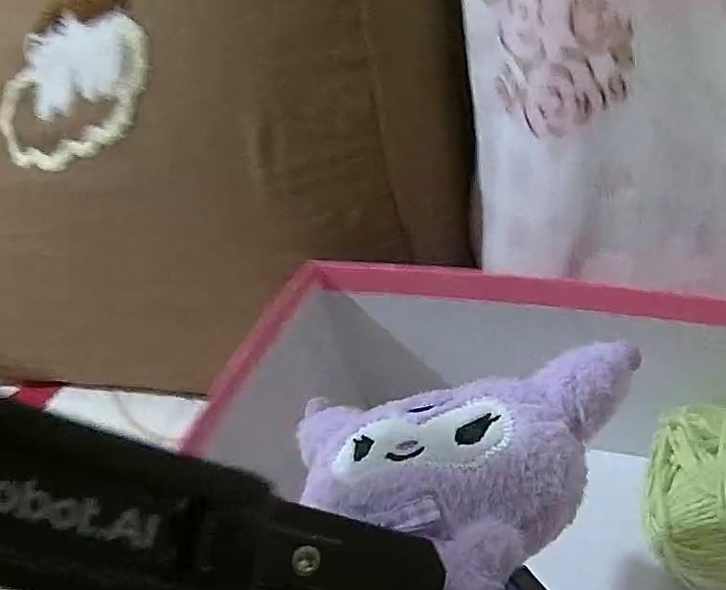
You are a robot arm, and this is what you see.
The depth at the spot at (533, 59) is 260 millimeters.
Between the spot at (665, 383) and the spot at (430, 353), the distance is 110 millimeters.
Of the spot at (107, 34) and the spot at (665, 383), the more remote from the camera is the spot at (107, 34).
The straight-line distance between the spot at (347, 252) and the spot at (117, 291) is 153 millimeters.
The spot at (347, 252) lies at roughly 332 millimeters from the camera.
